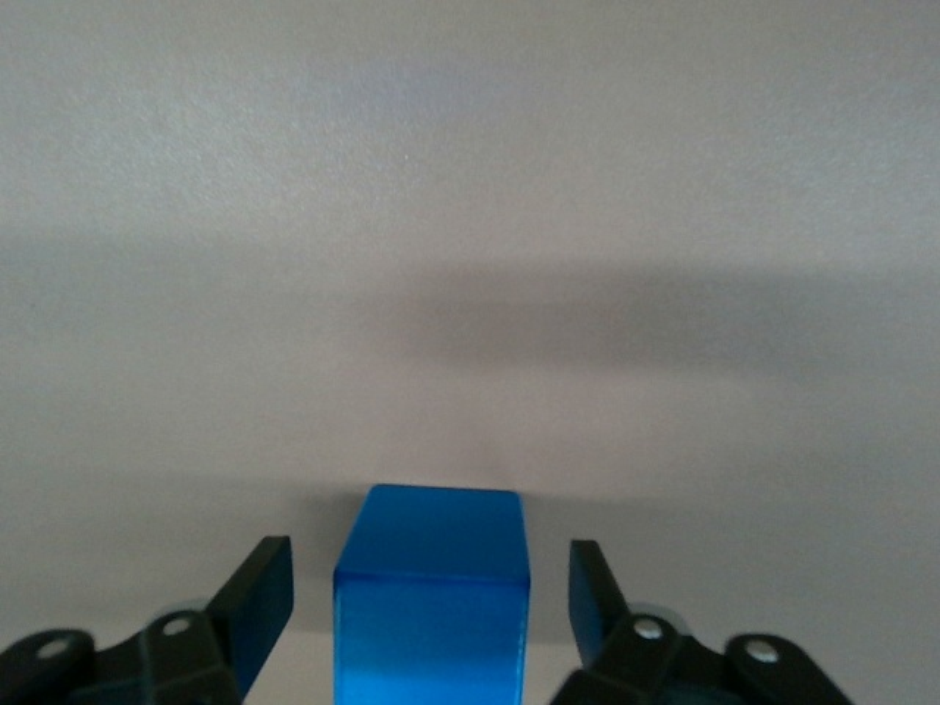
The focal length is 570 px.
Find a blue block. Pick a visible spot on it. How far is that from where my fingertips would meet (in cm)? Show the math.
Where the fingertips would meet: pixel (436, 561), depth ≈ 16.4 cm
Blue block: pixel (429, 595), depth ≈ 13.8 cm
Ahead = object depth − fingertip depth = 13.8 − 16.4 = -2.6 cm
Right of the fingertips ≈ 0.0 cm
Down from the fingertips ≈ -0.1 cm
Distance = √(ahead² + right² + down²) = √((-2.6)² + 0.0² + (-0.1)²) = 2.6 cm
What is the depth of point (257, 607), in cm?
12.9
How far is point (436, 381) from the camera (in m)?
0.18
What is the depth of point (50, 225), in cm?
16.8
